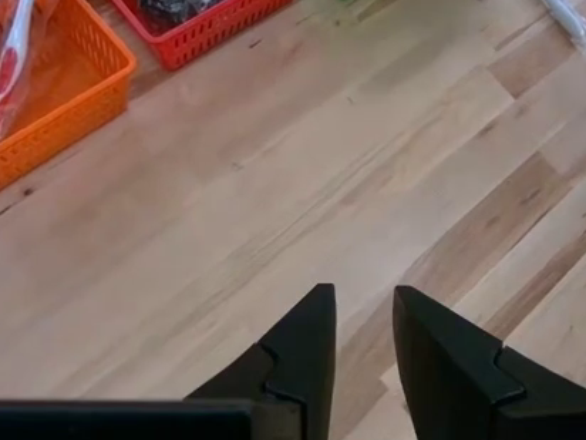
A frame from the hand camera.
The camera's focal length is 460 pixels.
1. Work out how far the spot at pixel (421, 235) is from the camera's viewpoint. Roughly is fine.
344 millimetres.
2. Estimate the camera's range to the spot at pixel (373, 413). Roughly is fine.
305 millimetres.
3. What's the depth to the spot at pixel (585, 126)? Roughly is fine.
391 millimetres.
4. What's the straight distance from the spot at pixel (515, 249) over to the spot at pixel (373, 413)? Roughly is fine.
168 millimetres.
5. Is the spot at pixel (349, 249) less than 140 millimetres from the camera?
Nope.
